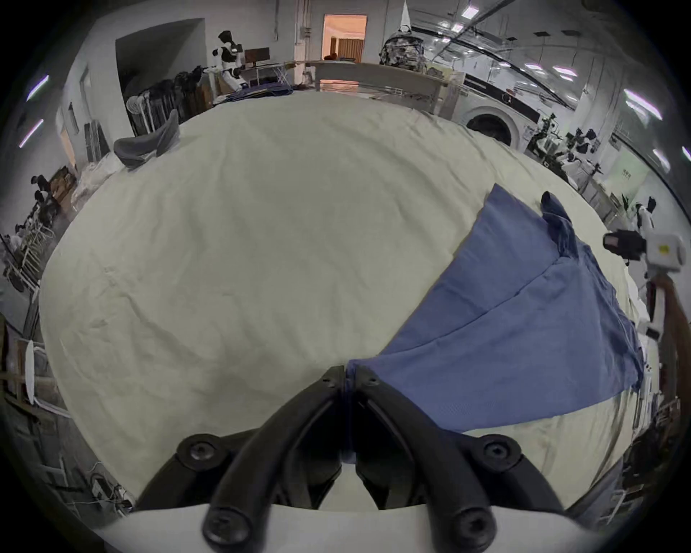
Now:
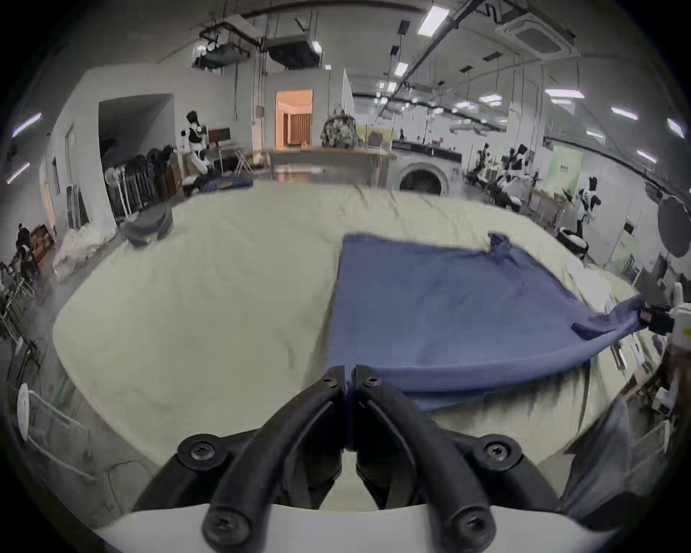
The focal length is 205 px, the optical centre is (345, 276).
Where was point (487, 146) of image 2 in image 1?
[553, 117]
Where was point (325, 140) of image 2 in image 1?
[385, 58]
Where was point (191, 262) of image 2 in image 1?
[188, 179]
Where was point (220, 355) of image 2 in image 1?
[204, 358]
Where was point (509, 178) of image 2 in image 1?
[571, 158]
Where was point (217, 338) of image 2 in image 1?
[202, 322]
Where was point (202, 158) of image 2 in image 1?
[236, 76]
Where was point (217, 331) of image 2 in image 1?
[203, 308]
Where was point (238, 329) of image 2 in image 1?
[239, 309]
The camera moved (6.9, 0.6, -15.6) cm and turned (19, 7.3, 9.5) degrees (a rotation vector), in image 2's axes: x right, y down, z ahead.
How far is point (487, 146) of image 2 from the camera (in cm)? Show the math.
Same point in image 1: (553, 117)
Lens distortion: too large to triangulate
Depth ≈ 453.2 cm
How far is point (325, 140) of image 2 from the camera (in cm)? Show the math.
Same point in image 1: (385, 58)
Lens distortion: too large to triangulate
Depth ≈ 128.9 cm
